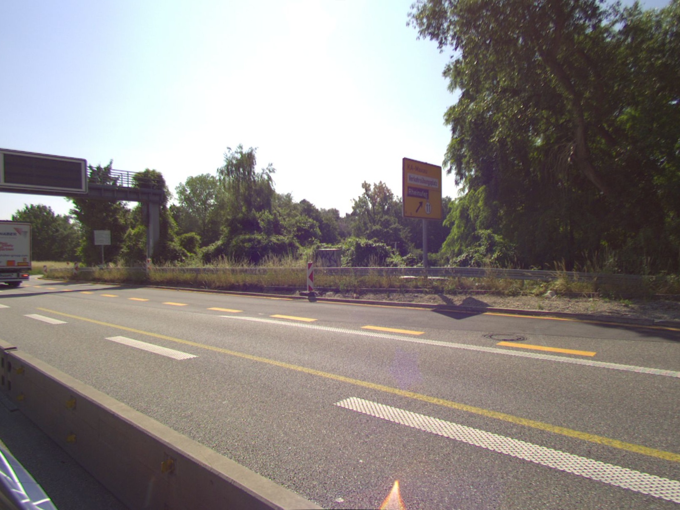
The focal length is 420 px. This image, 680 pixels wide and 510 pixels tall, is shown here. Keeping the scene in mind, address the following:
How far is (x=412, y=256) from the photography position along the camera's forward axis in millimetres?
18343

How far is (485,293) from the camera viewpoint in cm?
1313

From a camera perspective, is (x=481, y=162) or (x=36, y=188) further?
(x=36, y=188)

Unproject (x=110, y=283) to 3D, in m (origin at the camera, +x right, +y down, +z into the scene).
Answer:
(-15.31, 1.83, 28.37)

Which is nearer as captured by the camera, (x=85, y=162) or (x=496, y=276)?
(x=496, y=276)

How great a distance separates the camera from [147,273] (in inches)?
987

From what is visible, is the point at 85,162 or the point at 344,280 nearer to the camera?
the point at 344,280

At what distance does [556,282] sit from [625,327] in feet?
14.2

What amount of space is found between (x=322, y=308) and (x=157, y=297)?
8773 millimetres

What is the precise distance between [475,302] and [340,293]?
498cm

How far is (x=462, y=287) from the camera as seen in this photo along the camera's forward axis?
13814 mm

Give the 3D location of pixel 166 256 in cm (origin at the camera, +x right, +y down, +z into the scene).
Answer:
(-1153, 6, 2834)

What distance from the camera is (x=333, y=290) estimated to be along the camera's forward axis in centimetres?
1574

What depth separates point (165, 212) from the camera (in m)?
29.9

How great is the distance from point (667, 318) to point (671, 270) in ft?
18.3

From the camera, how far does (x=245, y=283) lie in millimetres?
18781

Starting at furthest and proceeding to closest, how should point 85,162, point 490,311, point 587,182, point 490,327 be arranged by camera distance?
point 85,162, point 587,182, point 490,311, point 490,327

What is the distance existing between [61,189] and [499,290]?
79.0 ft

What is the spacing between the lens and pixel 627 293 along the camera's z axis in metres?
11.4

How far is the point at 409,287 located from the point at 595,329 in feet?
22.7

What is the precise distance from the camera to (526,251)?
18.8 m

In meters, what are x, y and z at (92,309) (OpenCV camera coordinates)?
(-7.93, 1.70, 13.62)

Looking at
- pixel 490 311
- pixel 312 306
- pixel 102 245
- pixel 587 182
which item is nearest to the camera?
pixel 490 311
